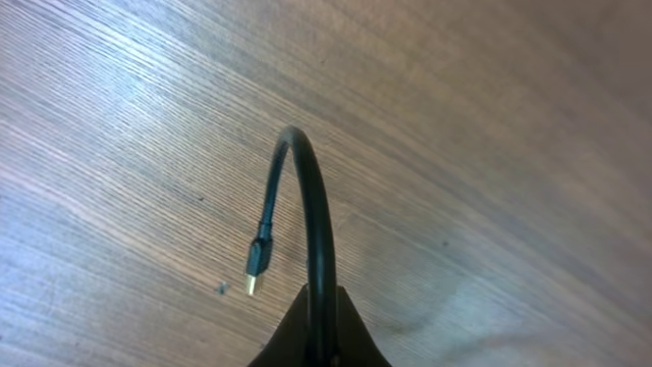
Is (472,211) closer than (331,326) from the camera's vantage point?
No

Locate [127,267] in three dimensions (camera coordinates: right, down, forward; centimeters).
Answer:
(-13.3, 5.5, 21.8)

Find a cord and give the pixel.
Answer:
[317, 204]

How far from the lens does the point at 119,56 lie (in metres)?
0.20

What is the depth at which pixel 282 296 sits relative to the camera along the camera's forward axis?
0.24 metres

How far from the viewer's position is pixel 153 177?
21.4 centimetres

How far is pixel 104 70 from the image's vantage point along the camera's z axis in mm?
201

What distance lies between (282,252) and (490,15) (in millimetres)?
225

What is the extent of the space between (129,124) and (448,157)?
21.9 cm

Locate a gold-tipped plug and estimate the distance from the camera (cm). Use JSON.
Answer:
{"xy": [255, 280], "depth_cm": 23.3}

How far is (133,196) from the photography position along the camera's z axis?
213 millimetres

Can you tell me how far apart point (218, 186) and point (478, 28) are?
0.21 metres

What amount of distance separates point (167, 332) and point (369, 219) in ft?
0.53

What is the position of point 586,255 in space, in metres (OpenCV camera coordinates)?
(0.218, 0.060, 0.275)

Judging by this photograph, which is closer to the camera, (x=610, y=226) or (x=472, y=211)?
(x=472, y=211)

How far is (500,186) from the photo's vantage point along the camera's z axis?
254 millimetres

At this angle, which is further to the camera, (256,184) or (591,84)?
(591,84)

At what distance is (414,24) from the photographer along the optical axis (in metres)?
0.23

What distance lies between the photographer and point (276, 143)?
0.22 meters
